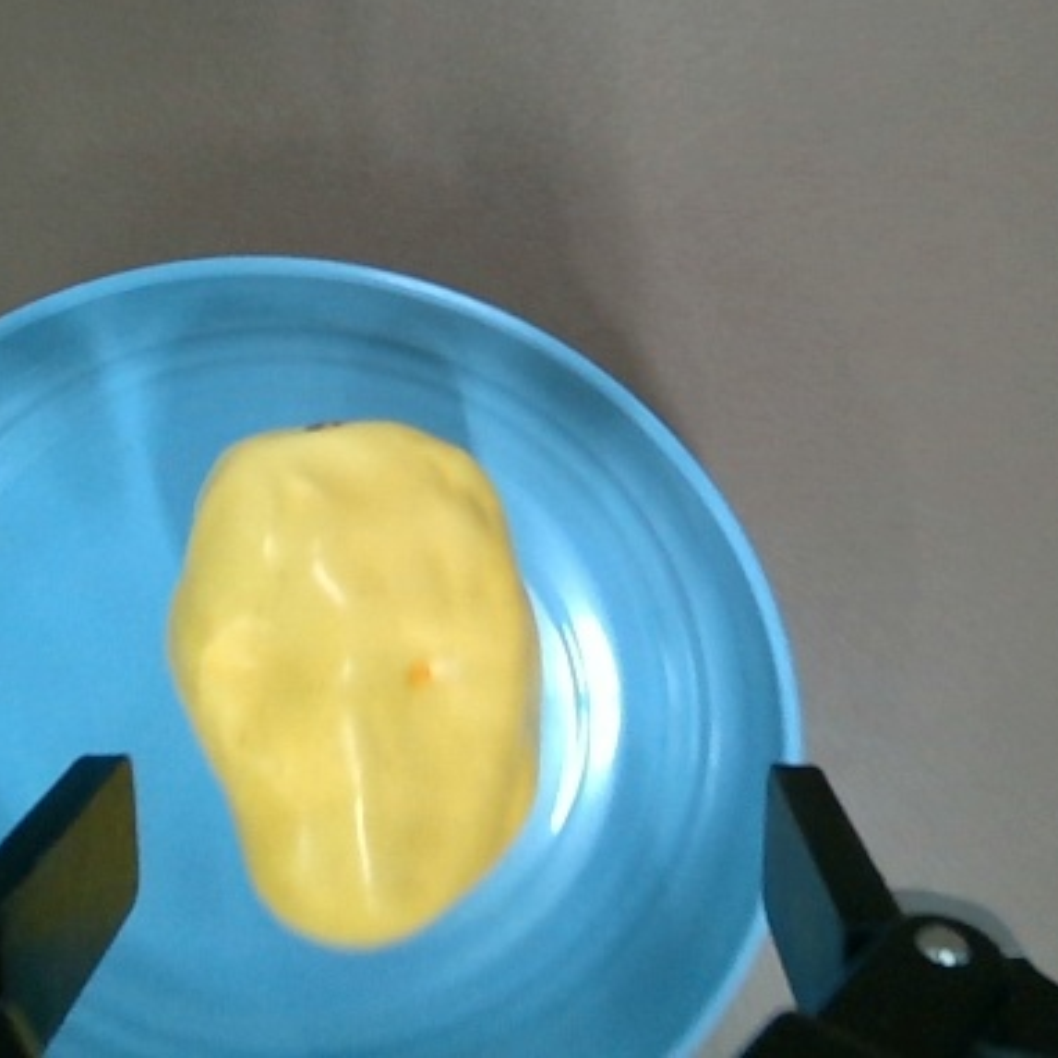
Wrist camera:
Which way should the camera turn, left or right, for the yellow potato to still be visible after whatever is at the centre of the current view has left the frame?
left
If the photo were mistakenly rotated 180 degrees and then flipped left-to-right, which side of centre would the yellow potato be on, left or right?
left
